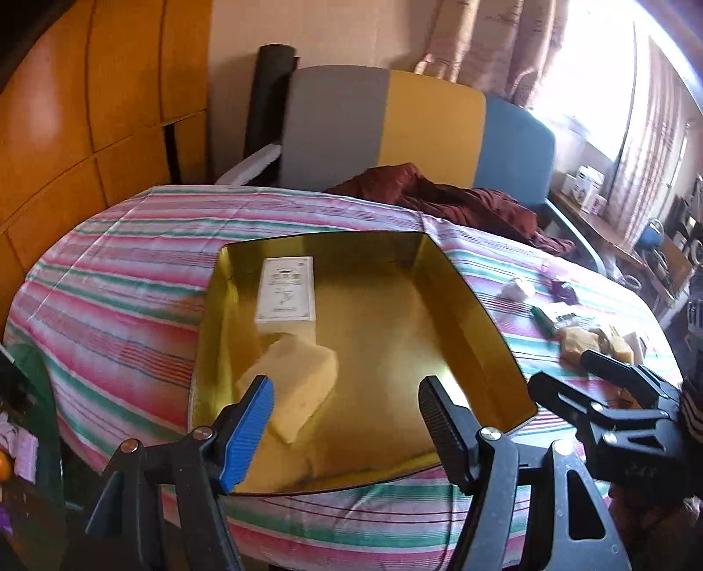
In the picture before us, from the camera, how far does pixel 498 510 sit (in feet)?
0.142

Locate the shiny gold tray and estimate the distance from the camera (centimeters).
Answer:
[460, 286], 29.0 centimeters

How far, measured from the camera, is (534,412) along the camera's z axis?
0.585 feet

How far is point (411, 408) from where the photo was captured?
23.2 centimetres

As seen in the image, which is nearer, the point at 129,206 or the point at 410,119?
the point at 129,206

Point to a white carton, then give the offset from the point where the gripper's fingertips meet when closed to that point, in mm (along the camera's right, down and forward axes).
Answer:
(287, 290), offset (-55, -50, 120)

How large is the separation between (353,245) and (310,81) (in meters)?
0.880

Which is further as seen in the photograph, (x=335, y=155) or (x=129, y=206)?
(x=335, y=155)

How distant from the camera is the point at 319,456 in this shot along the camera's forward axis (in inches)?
7.70

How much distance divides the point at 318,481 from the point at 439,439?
0.462ft

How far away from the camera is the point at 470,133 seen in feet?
2.545

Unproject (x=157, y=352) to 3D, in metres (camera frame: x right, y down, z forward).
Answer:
(-0.208, 0.051, 0.243)

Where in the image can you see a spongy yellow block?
(298,387)

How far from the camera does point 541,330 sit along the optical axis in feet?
1.054

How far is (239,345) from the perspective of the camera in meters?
0.268

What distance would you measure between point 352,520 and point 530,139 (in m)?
1.257

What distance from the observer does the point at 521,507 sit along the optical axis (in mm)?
155

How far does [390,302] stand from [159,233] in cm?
43.4

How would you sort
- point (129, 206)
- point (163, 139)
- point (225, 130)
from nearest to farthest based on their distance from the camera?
point (129, 206), point (163, 139), point (225, 130)

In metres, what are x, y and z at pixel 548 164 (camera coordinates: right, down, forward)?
(0.850, -0.597, 0.776)
